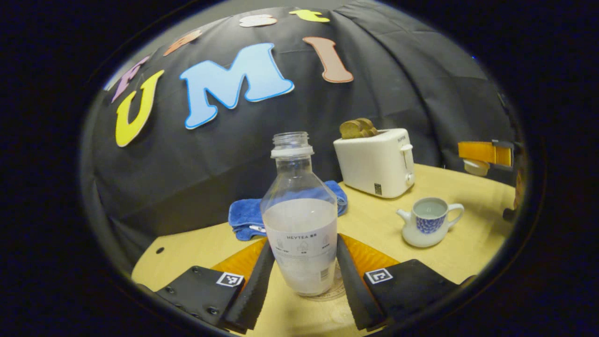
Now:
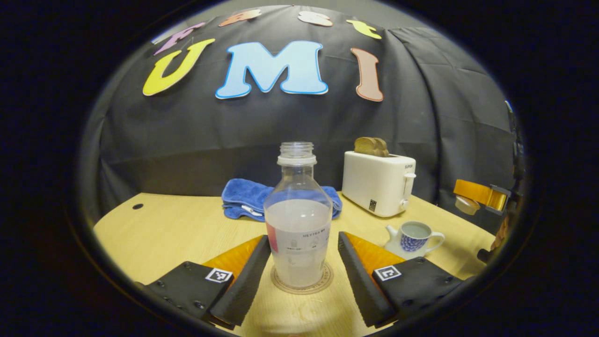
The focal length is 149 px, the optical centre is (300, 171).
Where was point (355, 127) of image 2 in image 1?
[336, 114]
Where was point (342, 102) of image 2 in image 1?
[313, 93]
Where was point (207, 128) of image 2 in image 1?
[191, 160]
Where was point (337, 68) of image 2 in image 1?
[296, 62]
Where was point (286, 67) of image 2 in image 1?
[244, 76]
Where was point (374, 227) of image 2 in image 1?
[385, 212]
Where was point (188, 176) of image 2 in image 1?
[192, 210]
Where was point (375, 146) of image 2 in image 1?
[361, 128]
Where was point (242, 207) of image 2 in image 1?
[250, 227]
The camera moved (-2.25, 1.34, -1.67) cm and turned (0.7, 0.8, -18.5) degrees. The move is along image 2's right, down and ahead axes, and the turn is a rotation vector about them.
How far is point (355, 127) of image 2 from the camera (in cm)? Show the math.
In image 1: (336, 114)
Lens distortion: too large to triangulate
Depth by eye ≈ 46.8 cm
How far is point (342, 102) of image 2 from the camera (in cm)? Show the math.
In image 1: (313, 93)
Lens distortion: too large to triangulate
Depth by eye ≈ 44.7 cm
